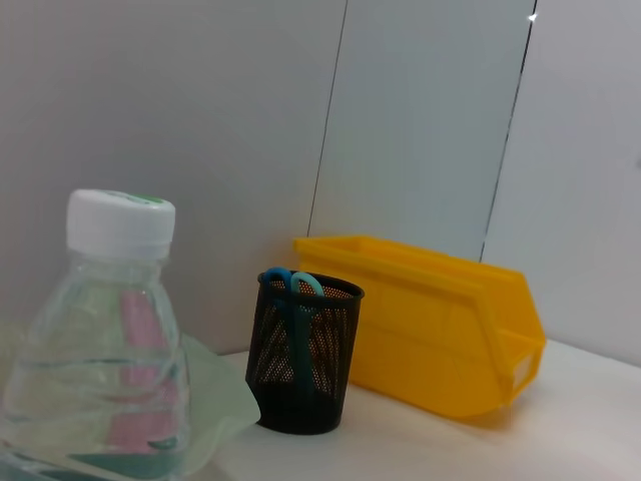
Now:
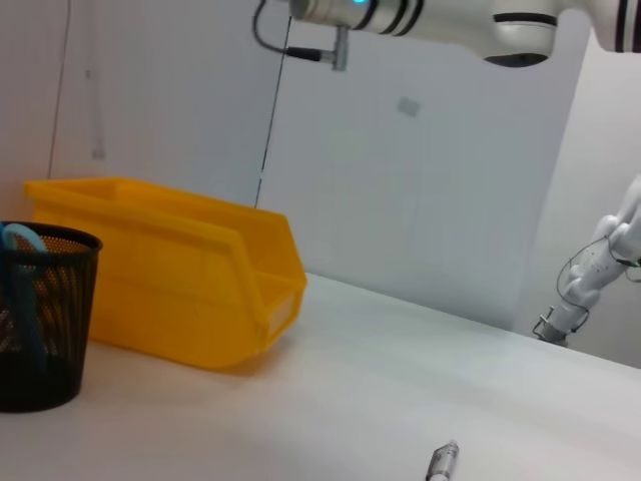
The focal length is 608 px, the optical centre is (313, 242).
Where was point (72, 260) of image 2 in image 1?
[342, 304]
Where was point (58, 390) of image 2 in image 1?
[324, 419]
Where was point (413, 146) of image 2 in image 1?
out of view
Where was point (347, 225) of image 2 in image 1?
[582, 287]
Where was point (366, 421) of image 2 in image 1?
out of view
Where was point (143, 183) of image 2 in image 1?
[384, 241]
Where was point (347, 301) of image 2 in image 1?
[585, 366]
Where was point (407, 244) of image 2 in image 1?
out of view
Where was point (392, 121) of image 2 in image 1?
[634, 178]
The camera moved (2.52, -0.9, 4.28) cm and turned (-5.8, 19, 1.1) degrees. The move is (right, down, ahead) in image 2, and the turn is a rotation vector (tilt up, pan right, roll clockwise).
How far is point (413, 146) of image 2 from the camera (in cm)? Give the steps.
Match in image 1: out of view, so can't triangulate
Estimated depth ≈ 84.6 cm
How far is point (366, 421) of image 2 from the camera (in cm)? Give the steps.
Match in image 1: out of view, so can't triangulate
Estimated depth ≈ 46.4 cm
